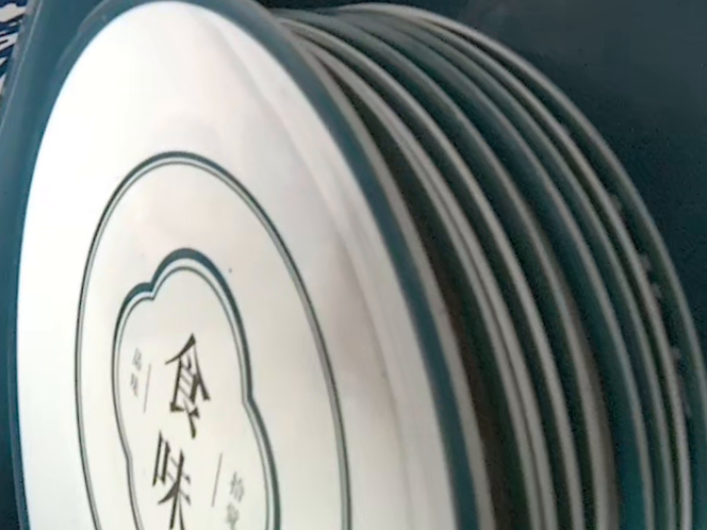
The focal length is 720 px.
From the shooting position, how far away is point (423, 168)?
0.351ft

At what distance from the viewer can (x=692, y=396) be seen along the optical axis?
11.8 centimetres

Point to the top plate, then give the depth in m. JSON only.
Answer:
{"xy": [224, 362], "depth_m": 0.150}

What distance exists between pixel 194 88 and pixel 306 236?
0.039 meters

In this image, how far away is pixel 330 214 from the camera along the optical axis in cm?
10.9

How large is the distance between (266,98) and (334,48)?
17 millimetres

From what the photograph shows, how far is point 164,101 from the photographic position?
14.4 centimetres

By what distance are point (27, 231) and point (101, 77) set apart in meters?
0.064

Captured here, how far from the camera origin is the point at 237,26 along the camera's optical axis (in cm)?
11.9

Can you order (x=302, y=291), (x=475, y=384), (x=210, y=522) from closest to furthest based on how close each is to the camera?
(x=475, y=384) < (x=302, y=291) < (x=210, y=522)

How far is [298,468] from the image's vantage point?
13.2cm

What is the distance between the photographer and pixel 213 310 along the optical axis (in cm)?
15.0

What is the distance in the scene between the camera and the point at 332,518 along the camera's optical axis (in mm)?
125

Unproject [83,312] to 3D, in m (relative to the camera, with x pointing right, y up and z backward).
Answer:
(-0.072, -0.011, -0.194)

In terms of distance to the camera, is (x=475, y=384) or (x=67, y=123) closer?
(x=475, y=384)

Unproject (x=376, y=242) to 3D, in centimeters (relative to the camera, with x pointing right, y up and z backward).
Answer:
(0.3, 0.3, -10.1)

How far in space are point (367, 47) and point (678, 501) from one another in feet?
0.284

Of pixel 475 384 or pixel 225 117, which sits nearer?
pixel 475 384
